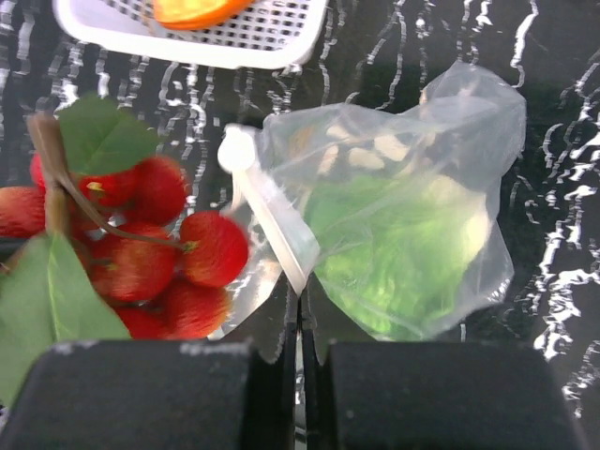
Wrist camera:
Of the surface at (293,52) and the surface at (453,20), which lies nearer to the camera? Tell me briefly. The surface at (293,52), by the look of it.
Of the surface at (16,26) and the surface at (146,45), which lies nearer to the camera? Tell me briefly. The surface at (146,45), by the look of it.
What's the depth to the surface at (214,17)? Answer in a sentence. The surface at (214,17) sits about 37.9 centimeters away.
